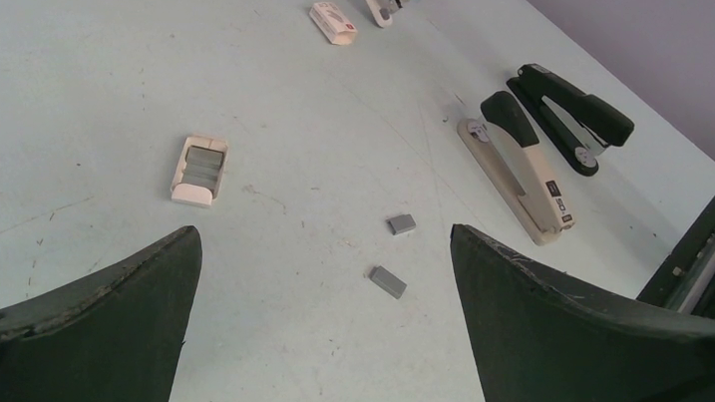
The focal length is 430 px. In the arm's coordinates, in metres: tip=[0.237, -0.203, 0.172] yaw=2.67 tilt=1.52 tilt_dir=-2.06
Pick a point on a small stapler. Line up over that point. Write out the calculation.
Small stapler: at (584, 125)
Where the gripper would land: (256, 358)
Gap right in the image ≈ 0.334 m
Gap up in the image ≈ 0.260 m
Image right, in the arm's axes = (cos(yaw), sin(yaw)) = (cos(2.67), sin(2.67)) = (-0.891, 0.454)
Image up, in the arm's axes = (-sin(yaw), cos(yaw)) = (-0.454, -0.891)
Move = gap right × image right + gap up × image up = 0.334 × (-0.891, 0.454) + 0.260 × (-0.454, -0.891) = (-0.416, -0.080) m
New position = tip + move = (0.237, -0.203) + (-0.416, -0.080) = (-0.179, -0.283) m
Length of the move = √((-0.416)² + (-0.080)²) = 0.424 m
Already lined up (within 0.02 m)? 0.424 ≥ 0.02, so no
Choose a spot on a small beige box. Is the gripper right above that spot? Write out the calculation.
Small beige box: at (329, 18)
Where the gripper would land: (256, 358)
Gap right in the image ≈ 0.041 m
Gap up in the image ≈ 0.358 m
Image right, in the arm's axes = (cos(yaw), sin(yaw)) = (cos(2.67), sin(2.67)) = (-0.891, 0.454)
Image up, in the arm's axes = (-sin(yaw), cos(yaw)) = (-0.454, -0.891)
Move = gap right × image right + gap up × image up = 0.041 × (-0.891, 0.454) + 0.358 × (-0.454, -0.891) = (-0.199, -0.300) m
New position = tip + move = (0.237, -0.203) + (-0.199, -0.300) = (0.038, -0.503) m
Length of the move = √((-0.199)² + (-0.300)²) = 0.360 m
Lined up (within 0.02 m)? 0.360 ≥ 0.02, so no
